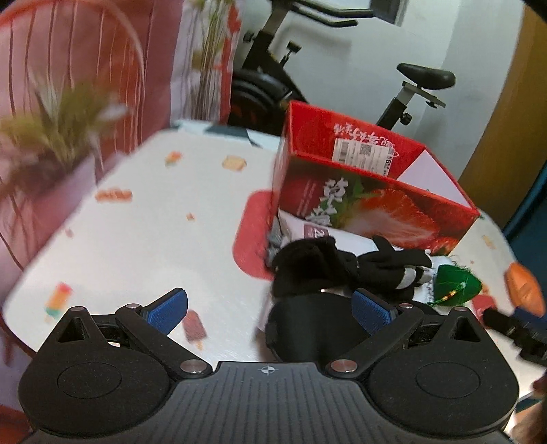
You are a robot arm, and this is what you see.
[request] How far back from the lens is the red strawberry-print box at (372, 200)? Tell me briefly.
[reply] 12 inches.
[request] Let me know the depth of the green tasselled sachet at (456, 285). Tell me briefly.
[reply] I'd say 10 inches.
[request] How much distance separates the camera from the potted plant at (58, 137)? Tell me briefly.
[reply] Approximately 9 inches.
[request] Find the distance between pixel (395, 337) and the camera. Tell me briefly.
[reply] I'd estimate 3 inches.
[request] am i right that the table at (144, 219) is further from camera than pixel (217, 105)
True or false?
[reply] false
